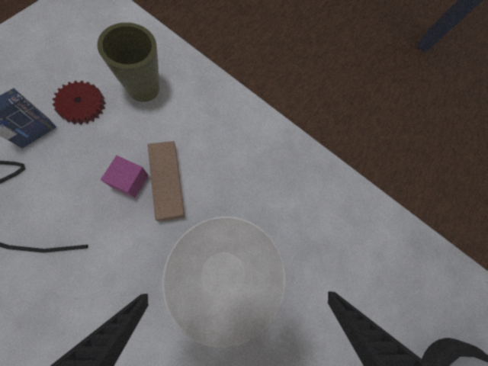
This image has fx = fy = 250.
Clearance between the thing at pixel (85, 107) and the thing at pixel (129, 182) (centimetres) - 6.6 cm
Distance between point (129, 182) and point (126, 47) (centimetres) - 15.4 cm
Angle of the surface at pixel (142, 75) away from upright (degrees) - 7°
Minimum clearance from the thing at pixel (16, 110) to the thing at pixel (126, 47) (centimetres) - 8.2 cm
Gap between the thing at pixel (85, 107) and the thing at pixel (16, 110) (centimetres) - 1.1 cm
